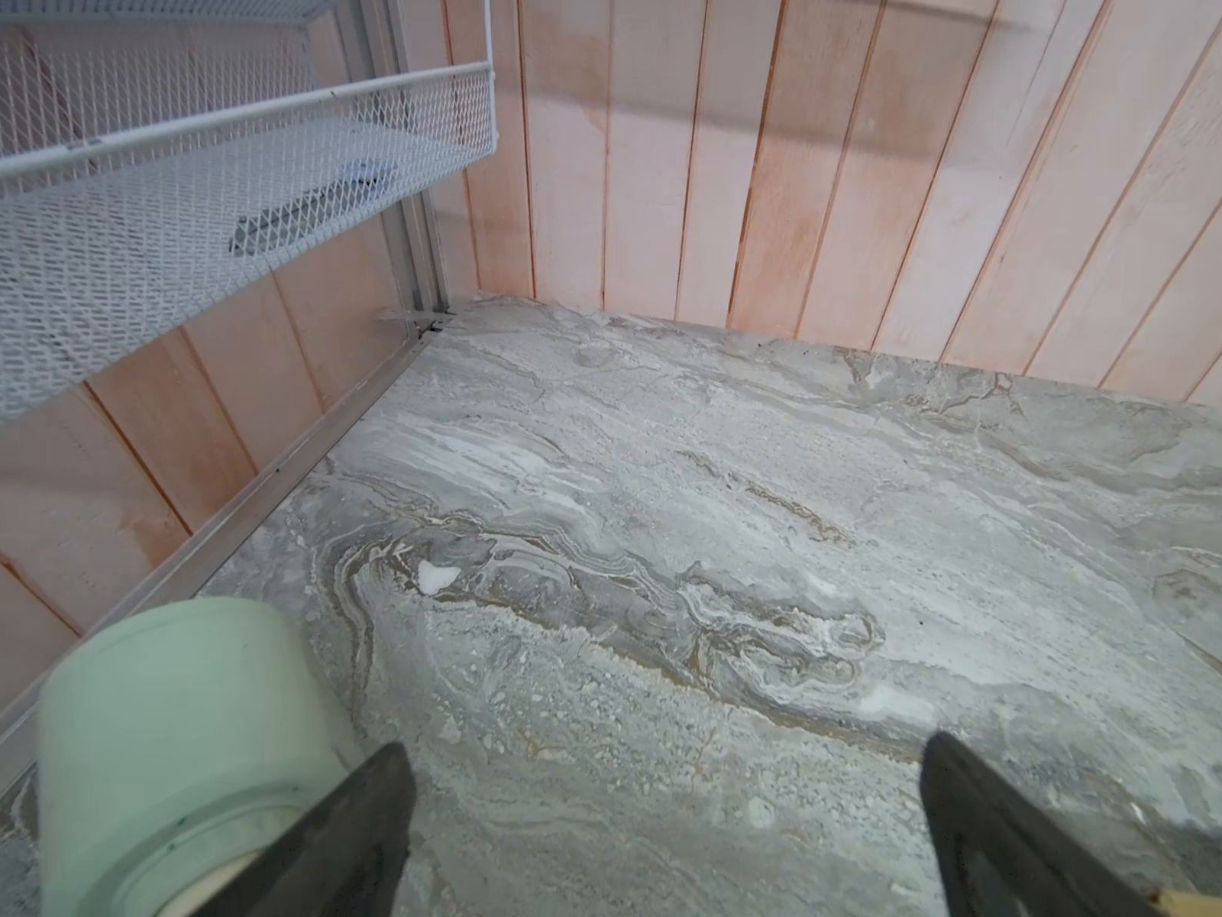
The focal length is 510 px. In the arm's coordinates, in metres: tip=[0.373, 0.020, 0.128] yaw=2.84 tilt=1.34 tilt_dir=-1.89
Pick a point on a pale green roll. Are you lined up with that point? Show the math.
Pale green roll: at (176, 754)
Going straight down, the gripper lands: below the image
Gap right in the image ≈ -0.109 m
Gap up in the image ≈ 0.013 m
Image right, in the arm's axes = (cos(yaw), sin(yaw)) = (cos(2.84), sin(2.84)) = (-0.955, 0.297)
Image up, in the arm's axes = (-sin(yaw), cos(yaw)) = (-0.297, -0.955)
Move = gap right · image right + gap up · image up = -0.109 · (-0.955, 0.297) + 0.013 · (-0.297, -0.955) = (0.100, -0.045) m
Target = tip + move = (0.373, 0.020) + (0.100, -0.045) = (0.473, -0.025) m
Distance to move = √(0.100² + (-0.045)²) = 0.110 m
Lined up (within 0.02 m)? 0.110 ≥ 0.02, so no
